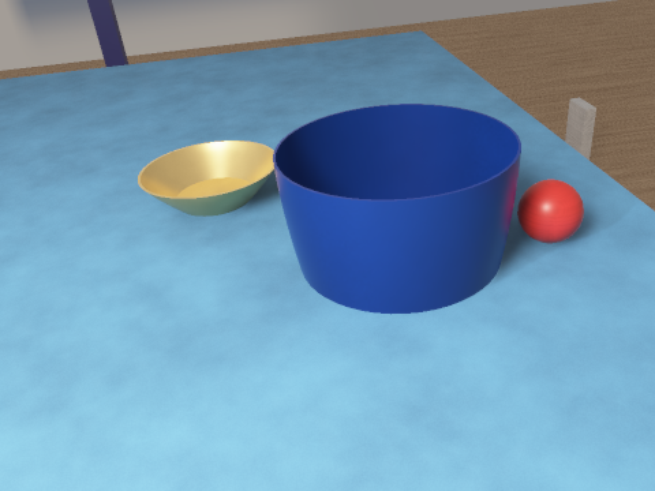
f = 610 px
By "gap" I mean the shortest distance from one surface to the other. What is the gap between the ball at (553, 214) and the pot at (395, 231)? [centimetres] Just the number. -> 0.9
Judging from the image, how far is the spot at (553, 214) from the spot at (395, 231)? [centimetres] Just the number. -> 12.5
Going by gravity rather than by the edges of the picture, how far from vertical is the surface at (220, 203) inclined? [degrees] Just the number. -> 42
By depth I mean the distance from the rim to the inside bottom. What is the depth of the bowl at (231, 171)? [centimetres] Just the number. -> 2.5
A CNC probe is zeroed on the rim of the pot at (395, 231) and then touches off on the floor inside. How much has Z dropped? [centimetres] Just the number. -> 7.6
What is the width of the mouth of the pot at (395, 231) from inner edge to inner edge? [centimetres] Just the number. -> 14.9
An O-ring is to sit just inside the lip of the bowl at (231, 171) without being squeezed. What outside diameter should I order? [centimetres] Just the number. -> 10.9
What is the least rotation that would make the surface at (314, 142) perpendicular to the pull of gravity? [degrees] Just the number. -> 87
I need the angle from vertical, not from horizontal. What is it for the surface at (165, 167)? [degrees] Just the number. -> 39
